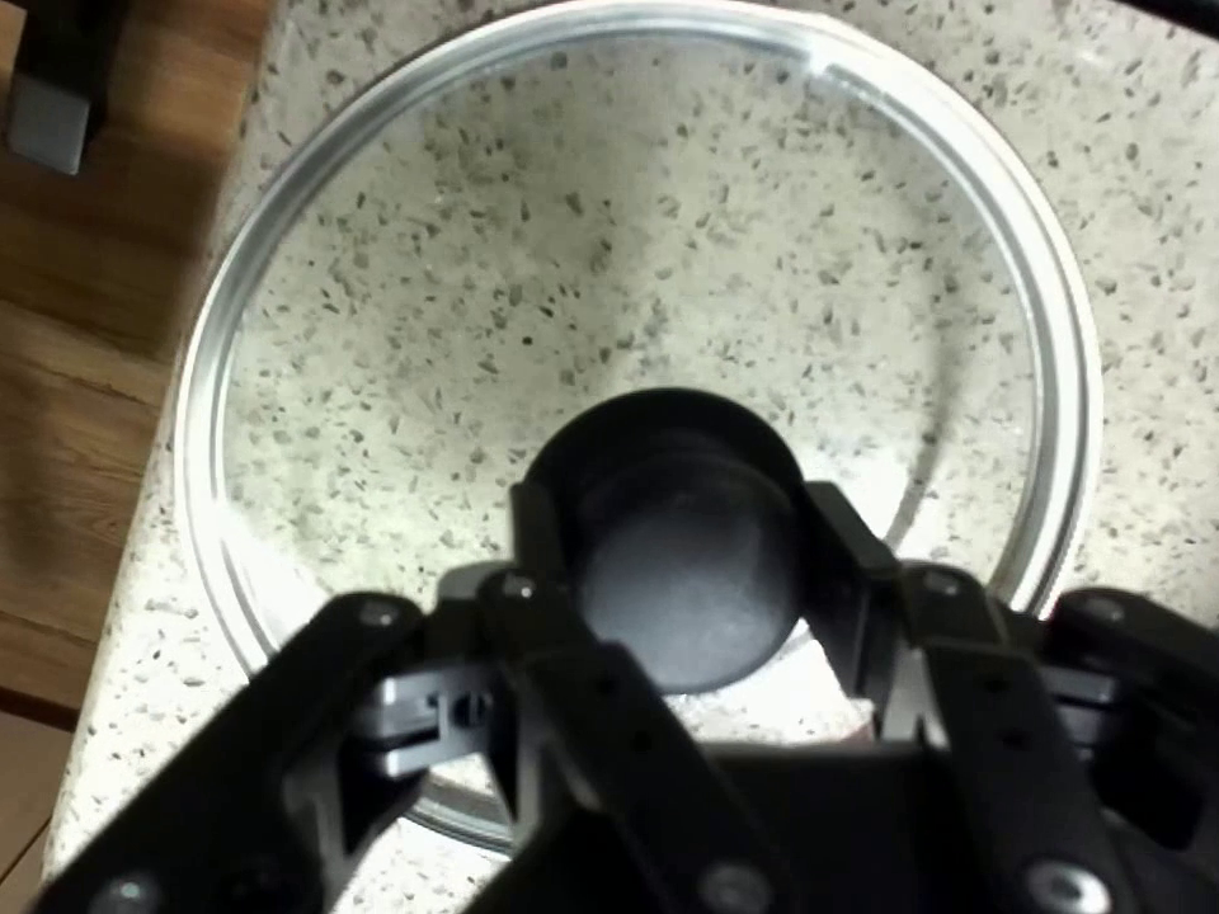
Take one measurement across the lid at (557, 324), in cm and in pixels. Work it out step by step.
Real span ≈ 20.7 cm
Edges: (189, 351), (1081, 286)
Apparent span = √((1081 − 189)² + (351 − 286)²) = 894 px
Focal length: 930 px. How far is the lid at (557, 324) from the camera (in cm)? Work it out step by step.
Distance = focal length × real span ÷ apparent span = 930 × 20.7 ÷ 894 = 21.5 cm
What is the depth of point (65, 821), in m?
0.269
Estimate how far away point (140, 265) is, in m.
1.064
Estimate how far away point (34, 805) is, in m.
0.991
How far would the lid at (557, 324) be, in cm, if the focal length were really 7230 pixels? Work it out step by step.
Distance = focal length × real span ÷ apparent span = 7230 × 20.7 ÷ 894 = 167.4 cm
